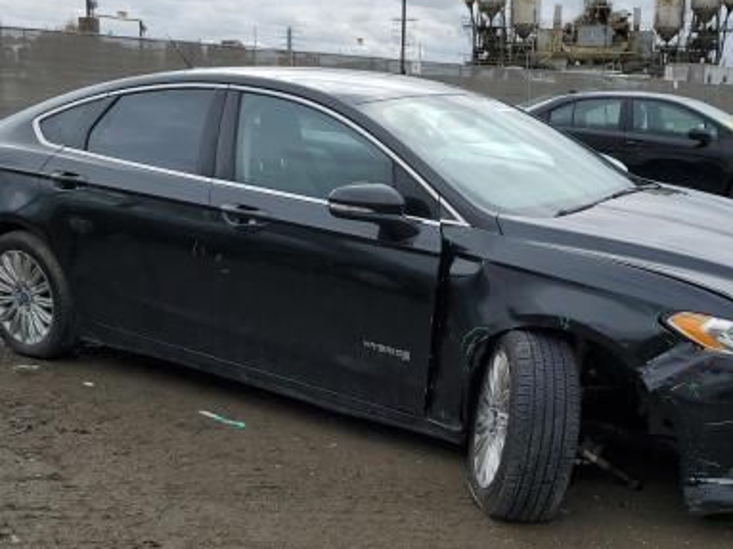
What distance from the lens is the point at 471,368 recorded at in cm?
369

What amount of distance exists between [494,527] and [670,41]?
5557cm

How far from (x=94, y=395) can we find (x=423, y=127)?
2.07m

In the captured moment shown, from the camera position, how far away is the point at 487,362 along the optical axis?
3.68 metres

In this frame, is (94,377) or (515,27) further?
(515,27)

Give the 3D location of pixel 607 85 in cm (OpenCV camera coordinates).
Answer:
(720, -565, 2978)

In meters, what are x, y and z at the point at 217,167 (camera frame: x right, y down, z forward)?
(-0.66, -0.47, 4.52)

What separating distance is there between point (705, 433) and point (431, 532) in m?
1.00

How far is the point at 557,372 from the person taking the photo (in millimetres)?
3387

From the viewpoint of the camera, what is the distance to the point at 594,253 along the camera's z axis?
11.5ft

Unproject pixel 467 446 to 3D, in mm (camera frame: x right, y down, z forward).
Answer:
(411, 697, 4018)

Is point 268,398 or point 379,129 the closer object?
point 379,129

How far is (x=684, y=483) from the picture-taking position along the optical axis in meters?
3.32

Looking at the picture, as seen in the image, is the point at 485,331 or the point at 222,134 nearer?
the point at 485,331

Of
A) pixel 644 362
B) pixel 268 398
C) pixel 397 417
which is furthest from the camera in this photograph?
pixel 268 398

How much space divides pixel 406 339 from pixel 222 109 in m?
1.48

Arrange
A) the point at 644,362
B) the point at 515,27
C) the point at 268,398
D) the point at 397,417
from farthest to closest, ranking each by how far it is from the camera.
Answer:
the point at 515,27
the point at 268,398
the point at 397,417
the point at 644,362

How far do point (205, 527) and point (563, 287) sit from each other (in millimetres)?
1511

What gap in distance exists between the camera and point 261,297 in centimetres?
429

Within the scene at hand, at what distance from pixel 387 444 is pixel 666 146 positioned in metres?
7.81

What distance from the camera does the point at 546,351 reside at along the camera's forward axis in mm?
3443

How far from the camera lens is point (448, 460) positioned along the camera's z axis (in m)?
4.12

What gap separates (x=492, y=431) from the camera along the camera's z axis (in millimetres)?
3600
